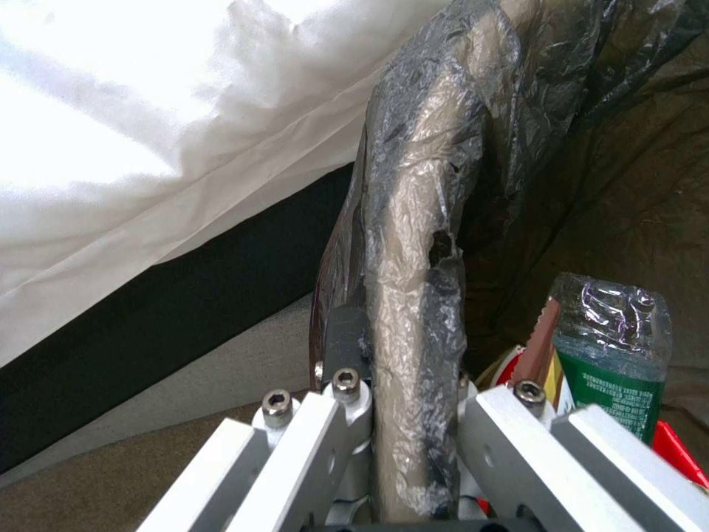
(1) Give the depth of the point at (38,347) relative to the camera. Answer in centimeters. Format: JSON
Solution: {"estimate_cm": 34.0}
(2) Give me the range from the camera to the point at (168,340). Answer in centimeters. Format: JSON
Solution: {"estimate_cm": 41.1}
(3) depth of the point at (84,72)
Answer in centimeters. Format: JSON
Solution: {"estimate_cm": 19.3}
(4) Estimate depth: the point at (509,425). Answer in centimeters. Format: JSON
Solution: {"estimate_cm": 8.2}
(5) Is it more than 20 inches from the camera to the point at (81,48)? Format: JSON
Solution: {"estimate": false}
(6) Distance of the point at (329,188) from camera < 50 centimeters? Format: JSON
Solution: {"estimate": true}
